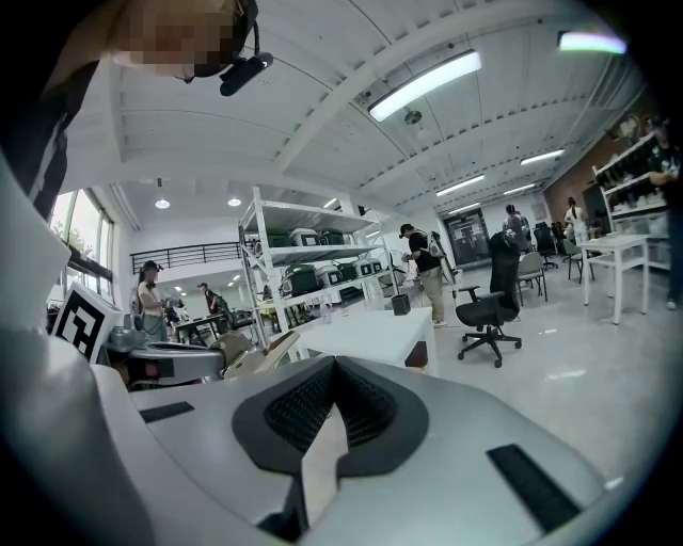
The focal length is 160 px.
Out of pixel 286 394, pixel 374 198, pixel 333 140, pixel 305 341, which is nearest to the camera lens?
pixel 286 394

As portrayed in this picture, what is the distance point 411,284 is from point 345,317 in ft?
5.649

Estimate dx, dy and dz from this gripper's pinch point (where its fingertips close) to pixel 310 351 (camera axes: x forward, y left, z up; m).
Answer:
(0.992, 0.209, -0.503)

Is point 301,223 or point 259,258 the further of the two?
point 301,223

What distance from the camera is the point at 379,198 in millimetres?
3671

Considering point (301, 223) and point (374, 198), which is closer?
point (301, 223)

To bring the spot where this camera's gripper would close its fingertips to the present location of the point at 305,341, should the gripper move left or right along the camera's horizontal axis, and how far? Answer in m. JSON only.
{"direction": "left", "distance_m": 0.207}

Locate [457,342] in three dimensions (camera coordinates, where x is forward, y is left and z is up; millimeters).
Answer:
(1545, -1362, -786)

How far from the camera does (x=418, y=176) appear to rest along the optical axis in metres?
2.930

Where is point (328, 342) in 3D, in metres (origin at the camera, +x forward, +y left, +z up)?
(0.855, 0.064, -0.377)

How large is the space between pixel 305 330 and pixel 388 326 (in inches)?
26.29

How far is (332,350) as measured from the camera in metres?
0.757

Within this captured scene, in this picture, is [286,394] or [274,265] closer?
[286,394]

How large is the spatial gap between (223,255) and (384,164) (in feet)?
21.535

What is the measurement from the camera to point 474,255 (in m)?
4.528

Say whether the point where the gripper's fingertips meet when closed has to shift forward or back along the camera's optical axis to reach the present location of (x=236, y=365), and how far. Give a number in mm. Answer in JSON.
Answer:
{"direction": "forward", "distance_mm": 51}

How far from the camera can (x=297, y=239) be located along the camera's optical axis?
1.473 m

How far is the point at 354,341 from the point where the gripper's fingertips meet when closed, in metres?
0.740

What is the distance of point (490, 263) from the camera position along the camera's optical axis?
13.778 feet

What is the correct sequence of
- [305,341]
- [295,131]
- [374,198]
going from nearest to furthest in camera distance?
[305,341], [295,131], [374,198]

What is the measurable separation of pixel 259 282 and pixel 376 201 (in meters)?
5.371

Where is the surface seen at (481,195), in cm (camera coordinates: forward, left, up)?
(392.8, -463.6, 259.9)

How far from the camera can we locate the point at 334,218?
1836mm

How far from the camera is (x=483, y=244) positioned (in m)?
4.275

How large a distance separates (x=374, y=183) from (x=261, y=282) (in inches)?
217.18

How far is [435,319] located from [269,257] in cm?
240.5

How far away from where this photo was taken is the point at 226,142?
1216 mm
